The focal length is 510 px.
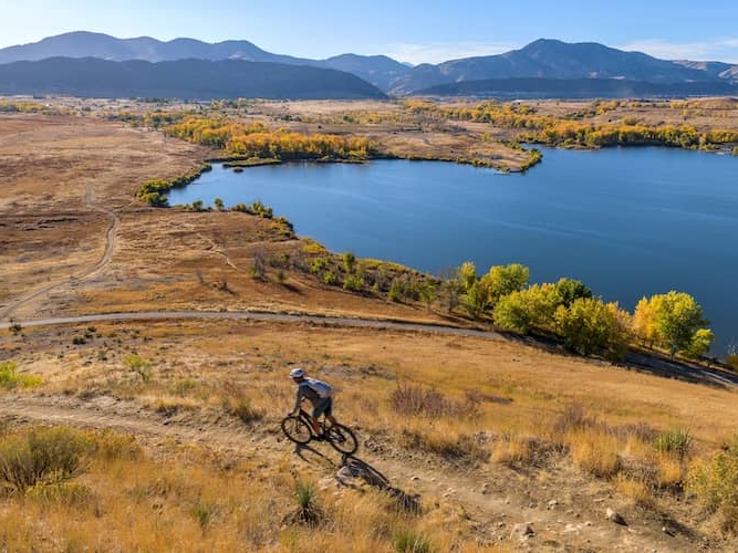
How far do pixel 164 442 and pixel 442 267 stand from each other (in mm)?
63582

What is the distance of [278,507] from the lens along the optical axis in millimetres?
9385

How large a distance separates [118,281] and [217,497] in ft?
179

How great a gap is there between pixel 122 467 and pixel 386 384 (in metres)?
16.9

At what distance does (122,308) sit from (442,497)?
150 ft

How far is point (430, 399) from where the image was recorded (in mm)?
17480

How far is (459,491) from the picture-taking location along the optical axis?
10632mm

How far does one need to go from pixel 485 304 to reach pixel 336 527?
164ft

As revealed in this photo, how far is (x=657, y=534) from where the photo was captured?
9005 mm

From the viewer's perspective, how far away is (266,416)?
13991 millimetres

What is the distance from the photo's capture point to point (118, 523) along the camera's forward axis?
25.8ft

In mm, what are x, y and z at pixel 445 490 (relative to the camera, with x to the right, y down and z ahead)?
(1602, 4482, 10674)

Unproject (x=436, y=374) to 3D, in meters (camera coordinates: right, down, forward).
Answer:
(4.27, 6.18, 32.18)

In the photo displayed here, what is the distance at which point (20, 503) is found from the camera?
8.40 metres

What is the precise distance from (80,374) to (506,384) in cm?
2286

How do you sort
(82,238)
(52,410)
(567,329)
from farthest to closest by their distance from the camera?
(82,238) > (567,329) > (52,410)

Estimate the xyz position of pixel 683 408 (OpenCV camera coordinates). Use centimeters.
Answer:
(1729, 728, 2759)

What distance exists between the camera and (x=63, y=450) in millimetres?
10268

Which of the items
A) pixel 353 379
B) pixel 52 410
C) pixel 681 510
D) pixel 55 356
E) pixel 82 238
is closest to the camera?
pixel 681 510

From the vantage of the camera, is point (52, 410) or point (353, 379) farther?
point (353, 379)

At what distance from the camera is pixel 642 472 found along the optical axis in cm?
1090

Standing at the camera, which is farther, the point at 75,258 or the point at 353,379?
the point at 75,258
